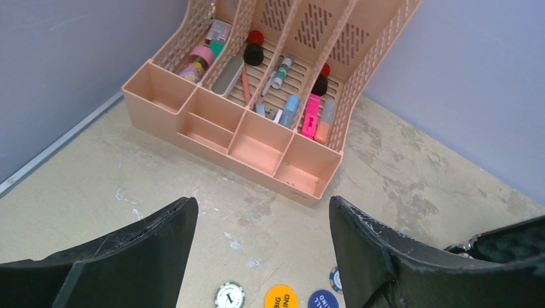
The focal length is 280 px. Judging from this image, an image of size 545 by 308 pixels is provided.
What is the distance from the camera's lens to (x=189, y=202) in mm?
135

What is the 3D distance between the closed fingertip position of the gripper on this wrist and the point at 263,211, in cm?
29.8

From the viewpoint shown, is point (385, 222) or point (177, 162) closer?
point (177, 162)

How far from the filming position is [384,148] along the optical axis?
0.581 meters

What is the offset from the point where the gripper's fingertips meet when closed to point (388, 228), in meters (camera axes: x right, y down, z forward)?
(0.048, 0.001, -0.050)

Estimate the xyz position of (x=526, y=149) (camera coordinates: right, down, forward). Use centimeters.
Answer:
(51.7, -1.4, 56.6)

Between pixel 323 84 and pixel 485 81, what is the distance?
0.972 ft

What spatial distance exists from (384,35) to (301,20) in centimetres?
16.7

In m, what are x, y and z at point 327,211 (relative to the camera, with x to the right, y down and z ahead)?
(0.087, 0.094, 0.472)

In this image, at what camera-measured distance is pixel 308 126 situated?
52.7 cm

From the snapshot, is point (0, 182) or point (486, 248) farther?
point (486, 248)

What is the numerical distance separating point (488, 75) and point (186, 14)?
1.781 feet

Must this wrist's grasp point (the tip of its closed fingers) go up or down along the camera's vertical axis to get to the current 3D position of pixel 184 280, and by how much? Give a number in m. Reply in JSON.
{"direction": "down", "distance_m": 0.139}

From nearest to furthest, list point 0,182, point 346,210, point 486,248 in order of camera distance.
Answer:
point 346,210 < point 0,182 < point 486,248

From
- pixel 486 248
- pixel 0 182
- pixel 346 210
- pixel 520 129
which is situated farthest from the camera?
pixel 520 129

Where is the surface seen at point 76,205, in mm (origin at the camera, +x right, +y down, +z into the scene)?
(-269, 66, 368)

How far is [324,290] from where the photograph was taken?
1.334ft

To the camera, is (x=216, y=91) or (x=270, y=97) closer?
(x=216, y=91)

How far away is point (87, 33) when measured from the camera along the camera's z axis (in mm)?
390

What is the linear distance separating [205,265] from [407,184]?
41.1cm

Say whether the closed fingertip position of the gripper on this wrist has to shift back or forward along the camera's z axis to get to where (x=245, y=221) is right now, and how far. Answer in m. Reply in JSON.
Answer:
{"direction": "forward", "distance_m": 0.275}

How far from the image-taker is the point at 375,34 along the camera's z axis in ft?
1.694

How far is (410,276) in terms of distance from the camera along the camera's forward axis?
2.38 inches

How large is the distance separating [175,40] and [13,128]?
25.5cm

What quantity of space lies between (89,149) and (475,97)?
0.688m

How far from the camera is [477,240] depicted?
18.38 inches

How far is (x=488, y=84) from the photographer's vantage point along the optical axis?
0.506 metres
